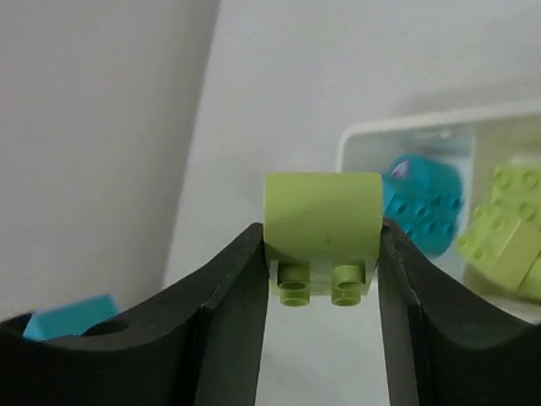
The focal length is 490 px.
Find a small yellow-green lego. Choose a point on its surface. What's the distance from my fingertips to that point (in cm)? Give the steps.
Where the fingertips would meet: at (324, 231), depth ≈ 14.9 cm
Small yellow-green lego: at (501, 244), depth ≈ 22.1 cm
Ahead = object depth - fingertip depth = 22.1 - 14.9 = 7.2 cm
Right of the fingertips ≈ 7.7 cm
Down from the fingertips ≈ 1.5 cm
Total distance = √(ahead² + right² + down²) = √(7.2² + 7.7² + 1.5²) = 10.6 cm
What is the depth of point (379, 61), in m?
0.395
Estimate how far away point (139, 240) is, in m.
0.739
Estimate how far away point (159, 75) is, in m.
0.725
